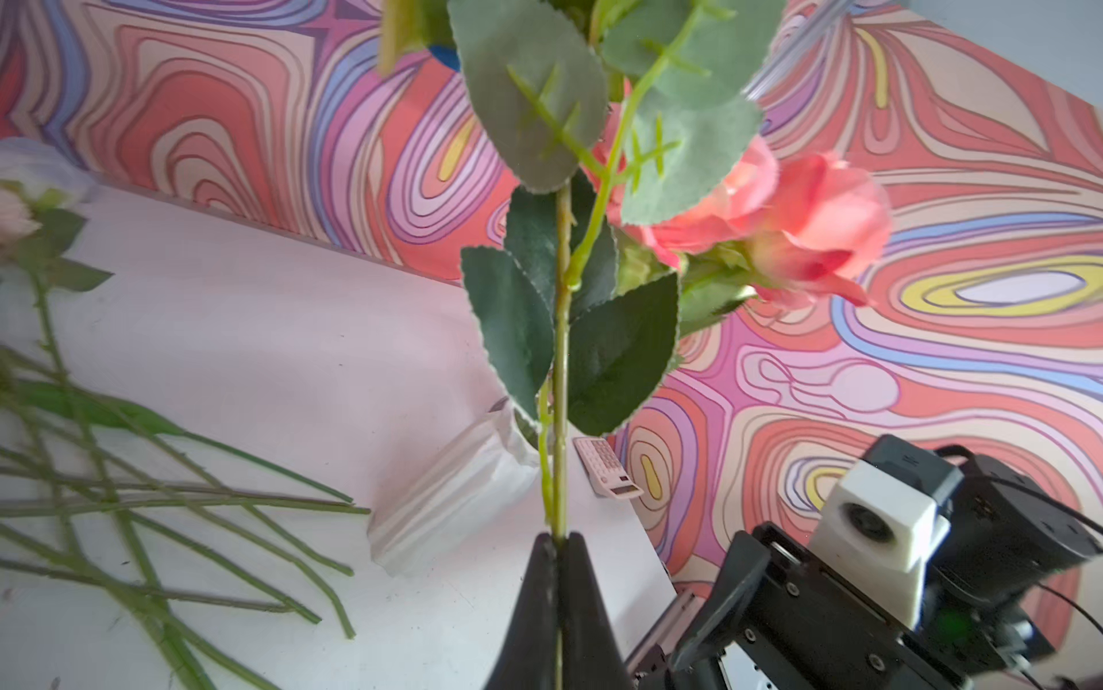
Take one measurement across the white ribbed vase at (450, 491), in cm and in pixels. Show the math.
True span: about 7.4 cm
Opposite edges: (430, 465), (479, 530)
Apparent span = sqrt((479 - 430)^2 + (530 - 465)^2) = 81 px
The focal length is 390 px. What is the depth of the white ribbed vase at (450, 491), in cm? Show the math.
Distance from the camera = focal length * true span / apparent span = 390 * 7.4 / 81 = 35.6 cm
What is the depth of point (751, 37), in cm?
7.4
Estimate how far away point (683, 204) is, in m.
0.087
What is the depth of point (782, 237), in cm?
17.5
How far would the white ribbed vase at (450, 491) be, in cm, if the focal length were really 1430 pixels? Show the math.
Distance from the camera = focal length * true span / apparent span = 1430 * 7.4 / 81 = 130.6 cm
